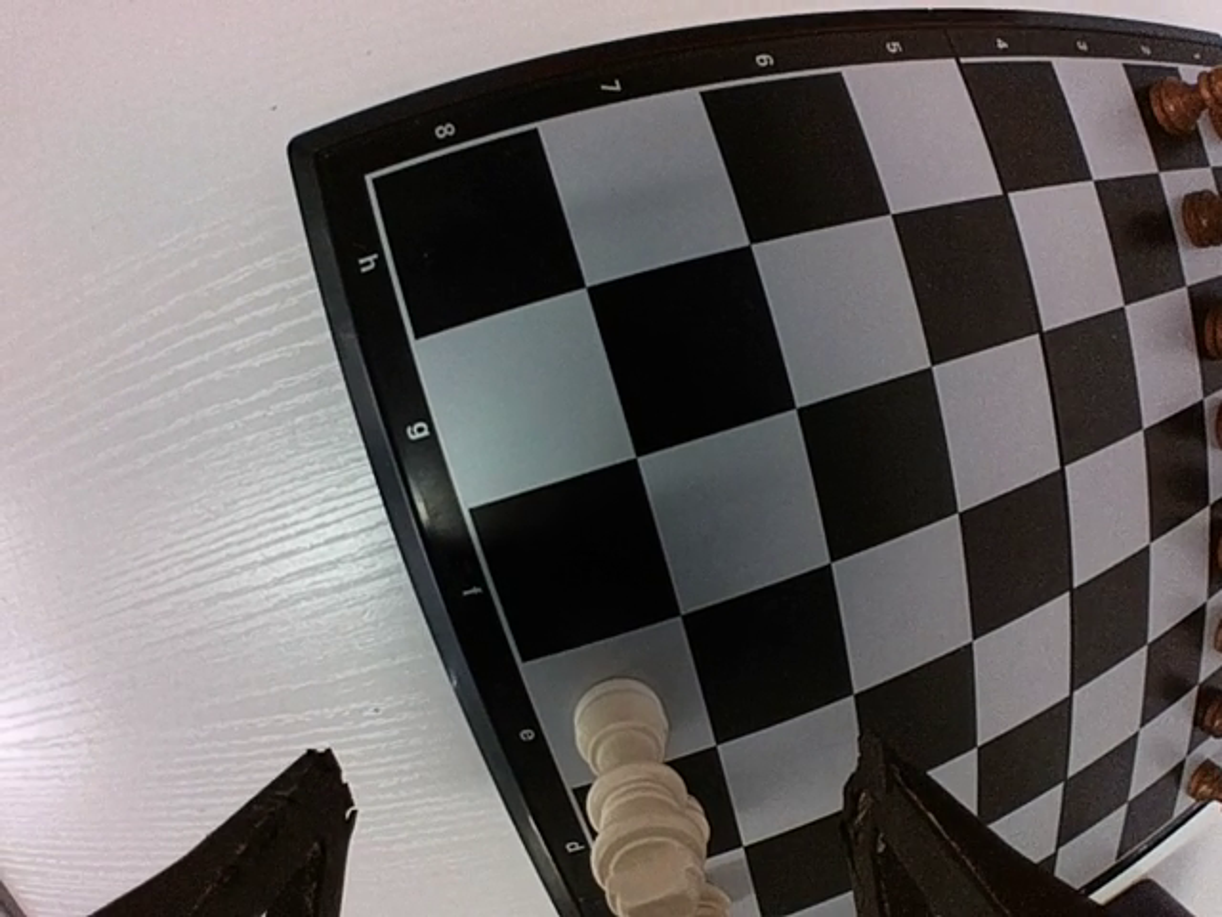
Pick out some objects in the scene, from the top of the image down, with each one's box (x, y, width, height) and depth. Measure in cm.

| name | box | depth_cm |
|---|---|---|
| black and white chessboard | [292, 13, 930, 904] | 11.9 |
| white chess piece | [575, 678, 154, 239] | 8.4 |

